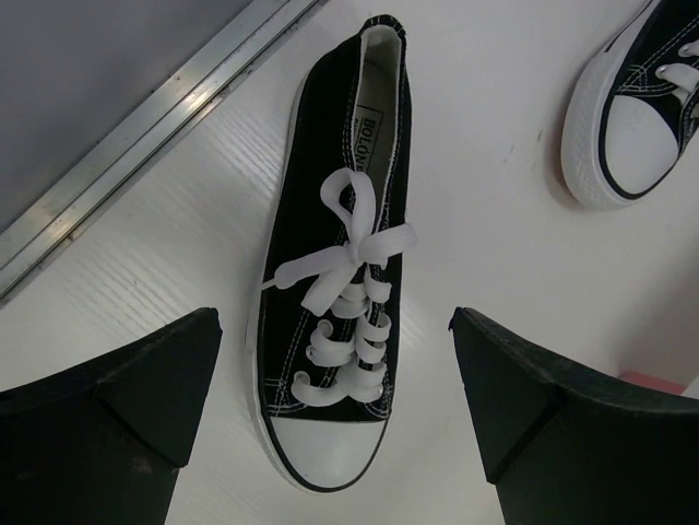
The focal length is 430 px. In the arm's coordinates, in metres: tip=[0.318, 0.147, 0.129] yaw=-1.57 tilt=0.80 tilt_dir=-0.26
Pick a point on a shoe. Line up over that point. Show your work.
Shoe: pixel (323, 327)
Going straight down, the gripper lands at: (315, 294)
Offset right in the image ≈ 0.008 m
Offset up in the image ≈ -0.022 m
Image right, in the arm's axes = (cos(yaw), sin(yaw)) = (cos(-1.57), sin(-1.57)) = (0.001, -1.000)
Image up, in the arm's axes = (-sin(yaw), cos(yaw)) = (1.000, 0.001)
Move = offset right × image right + offset up × image up = 0.008 × (0.001, -1.000) + (-0.022) × (1.000, 0.001) = (-0.022, -0.008) m
Target = tip + move = (0.318, 0.147) + (-0.022, -0.008) = (0.296, 0.139) m
Length of the move = √((-0.022)² + (-0.008)²) = 0.023 m
Lined up to begin with (within 0.02 m)? 0.023 ≥ 0.02, so no
